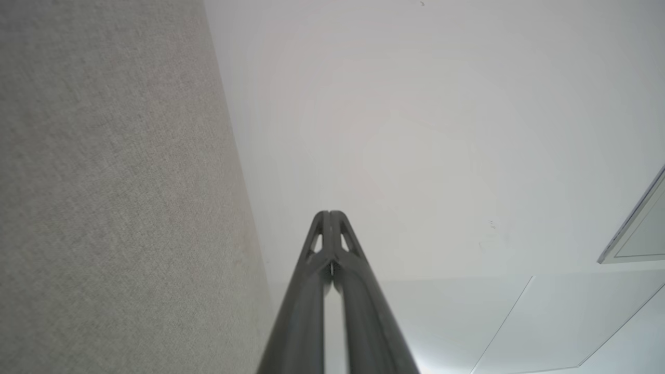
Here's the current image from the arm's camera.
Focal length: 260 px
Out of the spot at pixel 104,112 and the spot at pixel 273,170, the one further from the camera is the spot at pixel 273,170.
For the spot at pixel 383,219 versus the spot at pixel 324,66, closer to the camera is the spot at pixel 324,66.
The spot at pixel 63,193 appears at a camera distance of 13.6 centimeters.
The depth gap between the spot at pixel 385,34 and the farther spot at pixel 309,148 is 13.4 centimeters.
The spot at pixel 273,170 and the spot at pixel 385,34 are 38.9 centimeters apart.
